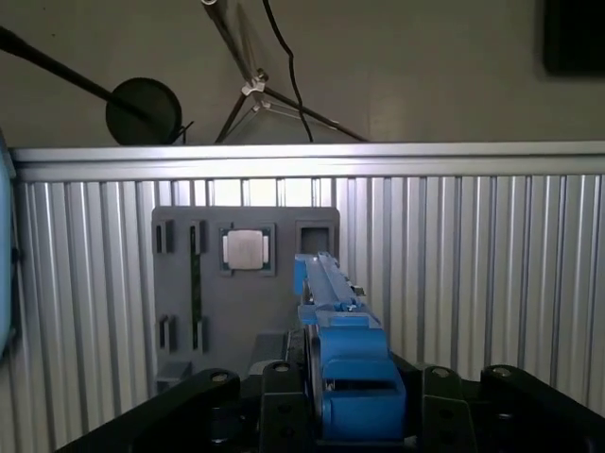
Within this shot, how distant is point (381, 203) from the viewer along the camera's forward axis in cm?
41.7

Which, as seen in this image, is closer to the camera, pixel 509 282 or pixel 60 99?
pixel 509 282

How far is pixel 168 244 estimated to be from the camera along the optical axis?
0.396 metres

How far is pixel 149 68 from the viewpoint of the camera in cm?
121.2

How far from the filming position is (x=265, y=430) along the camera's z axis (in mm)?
76

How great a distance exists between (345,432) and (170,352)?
36.3 centimetres

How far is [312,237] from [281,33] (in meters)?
1.021

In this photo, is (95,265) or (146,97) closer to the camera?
(95,265)

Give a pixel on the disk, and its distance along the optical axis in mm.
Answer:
(345,362), 99 mm

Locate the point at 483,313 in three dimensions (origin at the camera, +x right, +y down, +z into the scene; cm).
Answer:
(20.9, 9.9, 42.8)

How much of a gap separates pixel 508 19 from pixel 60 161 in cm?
138.2

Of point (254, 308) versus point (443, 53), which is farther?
point (443, 53)

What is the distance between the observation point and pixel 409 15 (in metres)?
1.201

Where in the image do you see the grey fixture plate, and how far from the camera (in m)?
(190, 312), 0.417 m

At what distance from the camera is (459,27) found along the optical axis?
1.208 metres

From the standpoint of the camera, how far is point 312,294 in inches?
5.74

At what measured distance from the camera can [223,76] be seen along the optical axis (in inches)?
47.78

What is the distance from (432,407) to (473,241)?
37.7 centimetres

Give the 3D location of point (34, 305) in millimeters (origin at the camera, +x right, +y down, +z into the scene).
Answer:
(-312, 89, 423)
